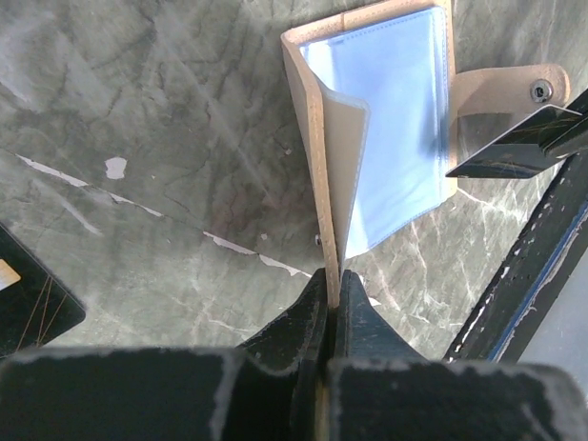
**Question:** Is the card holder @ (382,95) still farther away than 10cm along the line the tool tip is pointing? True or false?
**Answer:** false

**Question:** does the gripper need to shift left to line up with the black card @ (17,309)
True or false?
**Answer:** true

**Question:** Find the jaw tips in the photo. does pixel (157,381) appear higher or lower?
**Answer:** lower

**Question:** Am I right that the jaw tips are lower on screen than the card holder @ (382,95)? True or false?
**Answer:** true

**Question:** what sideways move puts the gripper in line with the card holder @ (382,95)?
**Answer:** right: 1.6cm

